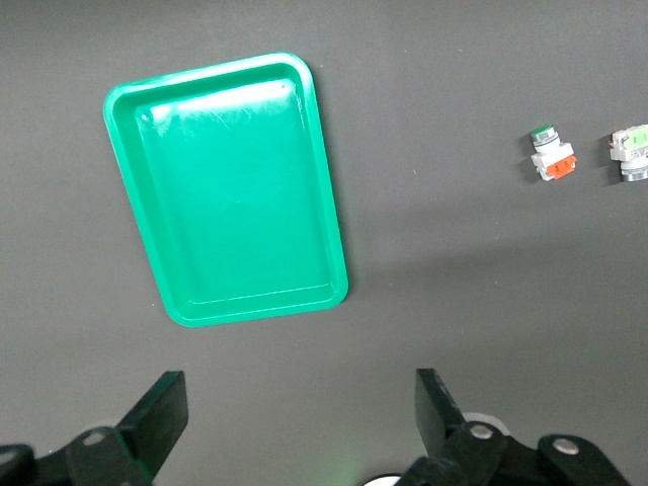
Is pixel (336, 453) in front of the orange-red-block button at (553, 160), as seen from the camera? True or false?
False.
